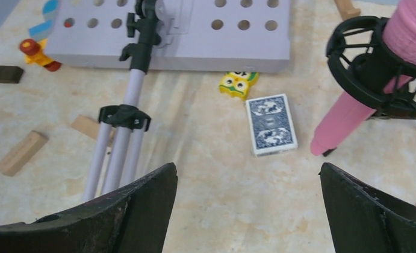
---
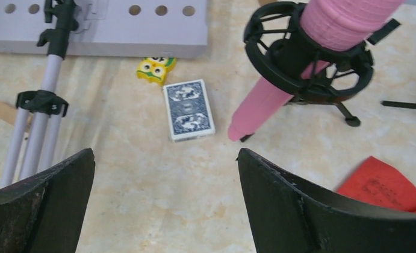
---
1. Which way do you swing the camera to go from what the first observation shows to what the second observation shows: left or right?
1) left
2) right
2) right
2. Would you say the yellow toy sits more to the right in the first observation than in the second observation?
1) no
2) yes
2) yes
